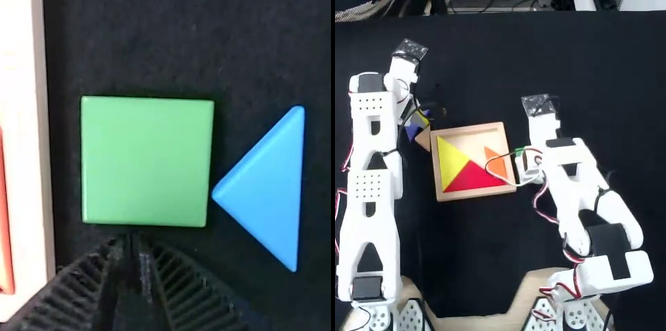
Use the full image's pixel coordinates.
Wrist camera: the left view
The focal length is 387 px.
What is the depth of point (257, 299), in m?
0.131
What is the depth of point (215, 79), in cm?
11.4
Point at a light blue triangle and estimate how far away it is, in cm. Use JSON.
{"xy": [266, 188], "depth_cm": 11.2}
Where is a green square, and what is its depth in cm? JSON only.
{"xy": [144, 161], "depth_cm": 11.1}
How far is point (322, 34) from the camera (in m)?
0.110
